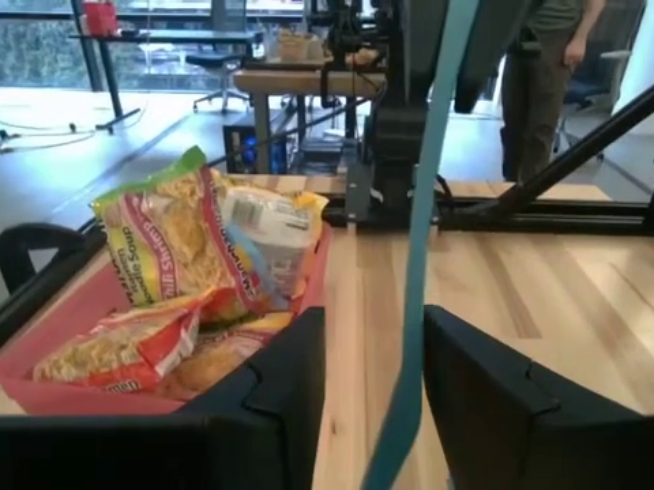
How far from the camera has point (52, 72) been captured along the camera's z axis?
13.920 ft

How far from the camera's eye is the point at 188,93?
429.3cm

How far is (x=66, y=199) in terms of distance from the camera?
272.1 centimetres

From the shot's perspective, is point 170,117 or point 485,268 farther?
point 170,117

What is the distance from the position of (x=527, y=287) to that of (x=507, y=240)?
0.110m

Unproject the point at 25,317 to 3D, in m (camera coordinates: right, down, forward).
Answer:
(-0.289, 0.070, 0.426)

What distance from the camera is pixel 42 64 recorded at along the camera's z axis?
420.6 centimetres

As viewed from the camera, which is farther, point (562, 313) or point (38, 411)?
point (562, 313)

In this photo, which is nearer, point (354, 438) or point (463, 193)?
point (354, 438)

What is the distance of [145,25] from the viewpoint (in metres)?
3.963

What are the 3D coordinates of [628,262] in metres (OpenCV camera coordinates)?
(0.368, 0.021, 0.524)

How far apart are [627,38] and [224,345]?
4.174 m

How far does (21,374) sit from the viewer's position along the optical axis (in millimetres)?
289

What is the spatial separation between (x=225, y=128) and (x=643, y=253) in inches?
85.17

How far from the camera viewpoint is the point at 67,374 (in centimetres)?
27.7

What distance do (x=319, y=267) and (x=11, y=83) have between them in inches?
202.11

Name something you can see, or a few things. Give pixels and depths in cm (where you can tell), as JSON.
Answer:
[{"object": "thin teal strip", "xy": [424, 204], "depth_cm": 9.7}, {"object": "person", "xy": [553, 68]}]

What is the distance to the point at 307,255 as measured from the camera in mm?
443
